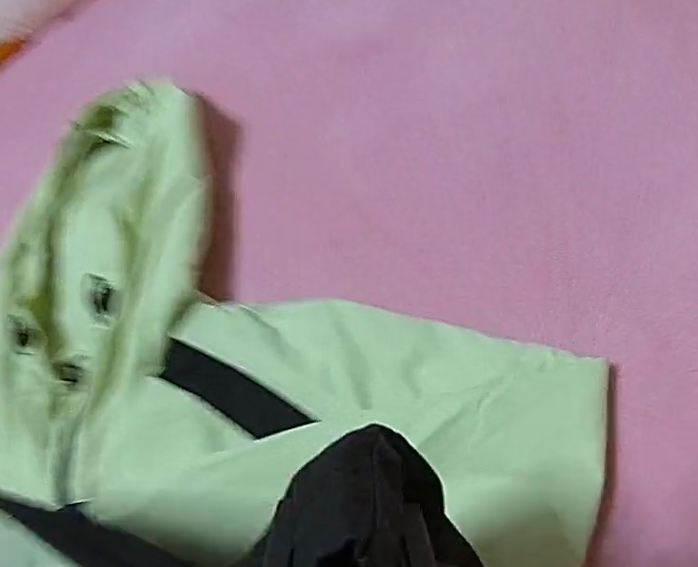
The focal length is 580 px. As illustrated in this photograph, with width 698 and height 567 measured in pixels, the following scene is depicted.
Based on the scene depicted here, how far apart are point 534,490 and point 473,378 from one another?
5.2cm

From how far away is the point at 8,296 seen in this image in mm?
389

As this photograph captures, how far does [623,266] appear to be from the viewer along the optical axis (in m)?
0.23

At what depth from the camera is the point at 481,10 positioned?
359mm

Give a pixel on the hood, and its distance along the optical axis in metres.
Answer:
(99, 247), 0.368 metres

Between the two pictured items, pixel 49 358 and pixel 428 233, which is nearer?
pixel 428 233

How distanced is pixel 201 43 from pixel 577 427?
19.54 inches

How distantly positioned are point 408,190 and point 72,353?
9.23 inches

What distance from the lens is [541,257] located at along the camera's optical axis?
0.812ft

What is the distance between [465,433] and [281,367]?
0.315ft

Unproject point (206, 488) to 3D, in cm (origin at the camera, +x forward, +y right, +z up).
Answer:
(24.5, -6.5, -9.1)

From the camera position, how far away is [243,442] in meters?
0.25

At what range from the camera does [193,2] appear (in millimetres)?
605

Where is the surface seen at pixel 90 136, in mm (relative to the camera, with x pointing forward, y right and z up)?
(447, -217, 130)

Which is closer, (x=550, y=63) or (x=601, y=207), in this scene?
(x=601, y=207)

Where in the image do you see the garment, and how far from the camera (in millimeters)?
[420, 418], 221 millimeters

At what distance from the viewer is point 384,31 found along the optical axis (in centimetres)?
39.4

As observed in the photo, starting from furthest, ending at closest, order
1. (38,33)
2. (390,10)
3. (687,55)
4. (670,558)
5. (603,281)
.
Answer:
(38,33) → (390,10) → (687,55) → (603,281) → (670,558)

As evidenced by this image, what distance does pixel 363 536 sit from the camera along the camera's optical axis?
0.09m
